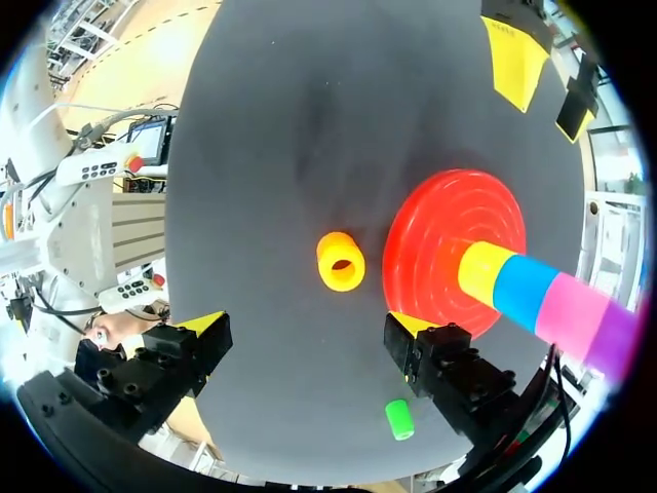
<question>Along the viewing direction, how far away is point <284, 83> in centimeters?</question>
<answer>The range from the camera to point <284, 83> is 15.5 cm.</answer>
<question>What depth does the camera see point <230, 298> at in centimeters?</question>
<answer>The image puts point <230, 298> at a depth of 18.8 cm.</answer>
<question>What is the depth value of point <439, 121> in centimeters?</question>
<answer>In this image, the depth of point <439, 121> is roughly 15.1 cm.</answer>
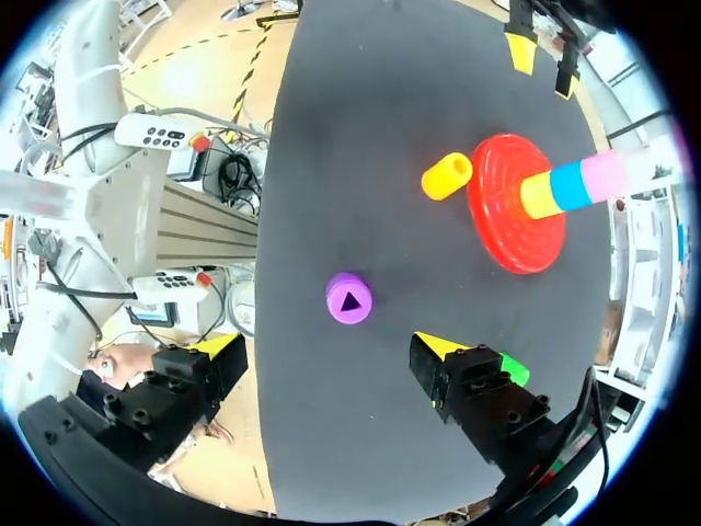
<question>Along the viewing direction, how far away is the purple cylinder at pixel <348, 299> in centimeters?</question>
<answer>The range from the camera to the purple cylinder at pixel <348, 299> is 15.9 cm.</answer>
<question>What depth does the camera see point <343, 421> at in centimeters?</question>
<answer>The image puts point <343, 421> at a depth of 21.0 cm.</answer>
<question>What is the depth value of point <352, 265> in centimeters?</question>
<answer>In this image, the depth of point <352, 265> is roughly 21.2 cm.</answer>
